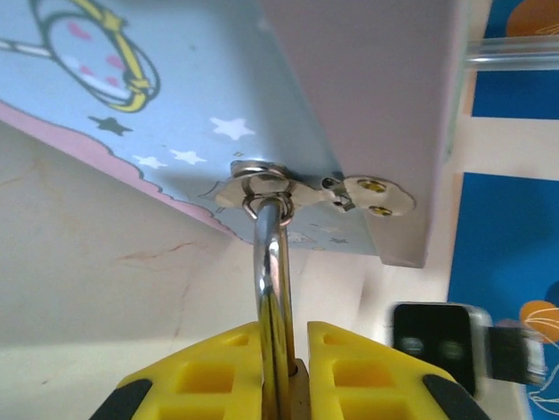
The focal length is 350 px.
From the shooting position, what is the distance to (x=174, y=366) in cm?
6.9

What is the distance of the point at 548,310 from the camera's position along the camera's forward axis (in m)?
0.52

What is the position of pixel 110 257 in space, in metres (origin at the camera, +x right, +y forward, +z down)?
(-0.050, 0.104, 0.014)

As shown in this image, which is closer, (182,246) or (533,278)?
(182,246)

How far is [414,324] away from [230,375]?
0.13 meters

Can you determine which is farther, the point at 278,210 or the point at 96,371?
the point at 96,371

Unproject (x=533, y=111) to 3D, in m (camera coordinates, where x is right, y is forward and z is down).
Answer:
(0.448, 0.607, -0.173)

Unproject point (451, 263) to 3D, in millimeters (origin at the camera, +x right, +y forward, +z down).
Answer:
(289, 583, 90)

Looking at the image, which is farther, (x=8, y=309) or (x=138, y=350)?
(x=138, y=350)

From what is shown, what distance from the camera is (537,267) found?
54.2 centimetres

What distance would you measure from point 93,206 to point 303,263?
189mm

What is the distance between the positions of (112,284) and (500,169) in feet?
2.17

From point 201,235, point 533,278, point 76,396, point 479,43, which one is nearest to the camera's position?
point 76,396

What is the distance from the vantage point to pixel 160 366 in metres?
0.07

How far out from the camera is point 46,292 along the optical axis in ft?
0.29

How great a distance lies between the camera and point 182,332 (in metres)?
0.14

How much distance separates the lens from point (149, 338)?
12.4cm

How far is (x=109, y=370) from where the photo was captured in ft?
0.36

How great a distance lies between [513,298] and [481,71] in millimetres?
418

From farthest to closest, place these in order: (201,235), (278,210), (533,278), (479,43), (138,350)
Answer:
(479,43)
(533,278)
(201,235)
(138,350)
(278,210)

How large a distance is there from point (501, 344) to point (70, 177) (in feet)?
0.59

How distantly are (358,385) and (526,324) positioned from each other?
0.59 meters

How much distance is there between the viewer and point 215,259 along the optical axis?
0.16m
